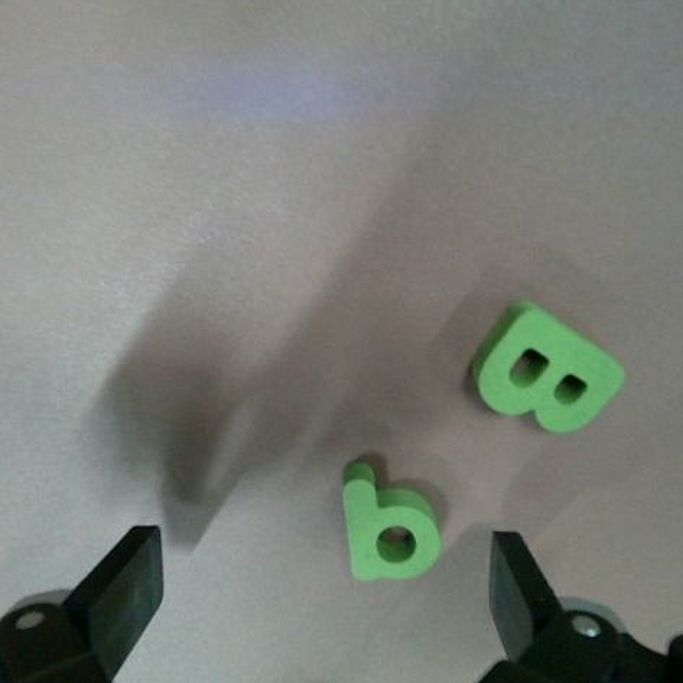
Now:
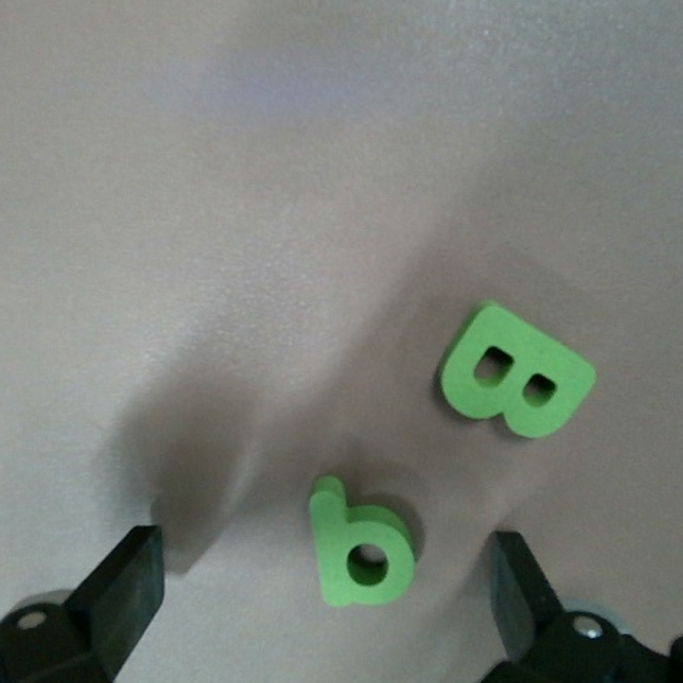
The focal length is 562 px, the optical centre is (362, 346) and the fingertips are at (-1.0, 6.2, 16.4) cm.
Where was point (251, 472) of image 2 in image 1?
[268, 452]
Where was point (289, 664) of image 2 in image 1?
[313, 626]
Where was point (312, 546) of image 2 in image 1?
[342, 527]
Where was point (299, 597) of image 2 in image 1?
[324, 566]
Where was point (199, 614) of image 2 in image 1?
[205, 578]
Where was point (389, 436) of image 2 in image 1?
[419, 425]
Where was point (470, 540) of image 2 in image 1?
[494, 522]
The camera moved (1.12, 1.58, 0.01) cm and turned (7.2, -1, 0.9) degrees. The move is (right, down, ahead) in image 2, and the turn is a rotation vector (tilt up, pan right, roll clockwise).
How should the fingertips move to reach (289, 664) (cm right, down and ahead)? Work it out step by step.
In image 1: (313, 626)
Lens distortion: small
With the camera's turn undone = (313, 626) rotated by (-7.2, 1, -0.9) degrees = (325, 721)
Parallax in y = 721 - 664 = 57 px
Pixels from centre = 721 - 346 = 375 px
Depth = (focal length × move down - pixels from centre × move ahead) / parallax = (562 × 1.58 - 375 × 0.01) / 57 = (887.96 - 3.75) / 57 = 884.21 / 57 = 15.5 cm
Right of the camera = (x - centre x) × depth / focal length = (289 - 362) × 15.5 / 562 = -2.0 cm
Down from the camera = (y - centre y) × depth / focal length = (664 - 346) × 15.5 / 562 = 8.8 cm
From the fingertips = (right, down, depth) - fingertips = (-2.0, 8.8, 15.5) - (-1.0, 6.2, 16.4) = (-1.0, 2.6, -0.9) cm
Would closing now pinch that exact spot? no
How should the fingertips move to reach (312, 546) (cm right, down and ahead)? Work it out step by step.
In image 1: (342, 527)
Lens distortion: small
With the camera's turn undone = (342, 527) rotated by (-7.2, 1, -0.9) degrees = (355, 609)
Parallax in y = 609 - 546 = 63 px
Pixels from centre = 609 - 346 = 263 px
Depth = (focal length × move down - pixels from centre × move ahead) / parallax = (562 × 1.58 - 263 × 0.01) / 63 = (887.96 - 2.63) / 63 = 885.33 / 63 = 14.1 cm
Right of the camera = (x - centre x) × depth / focal length = (312 - 362) × 14.1 / 562 = -1.3 cm
Down from the camera = (y - centre y) × depth / focal length = (546 - 346) × 14.1 / 562 = 5.0 cm
From the fingertips = (right, down, depth) - fingertips = (-1.3, 5.0, 14.1) - (-1.0, 6.2, 16.4) = (-0.3, -1.2, -2.3) cm
Would closing now pinch that exact spot? maybe
